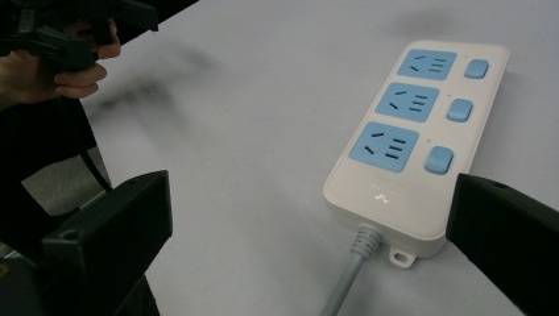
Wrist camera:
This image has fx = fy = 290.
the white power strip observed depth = 7 in
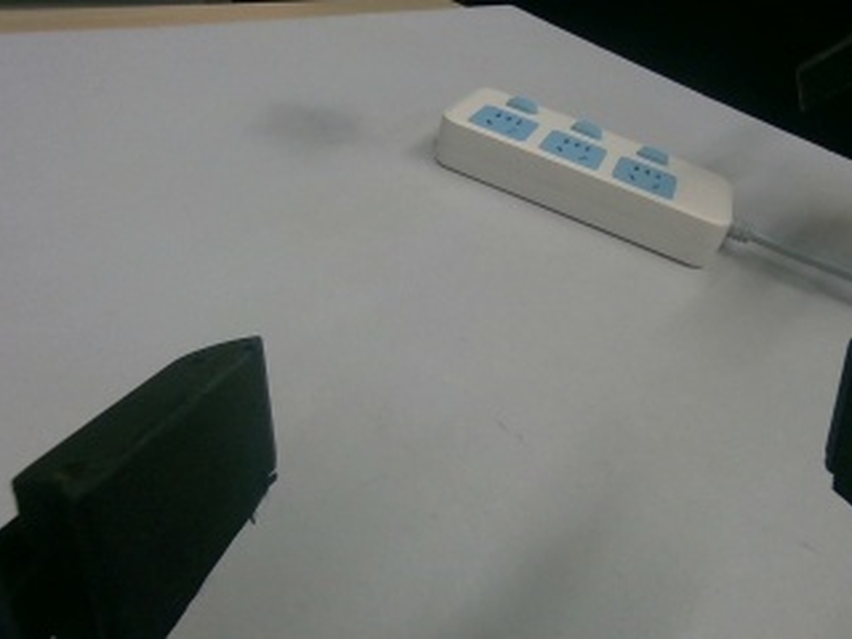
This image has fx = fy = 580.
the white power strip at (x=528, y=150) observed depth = 12 in
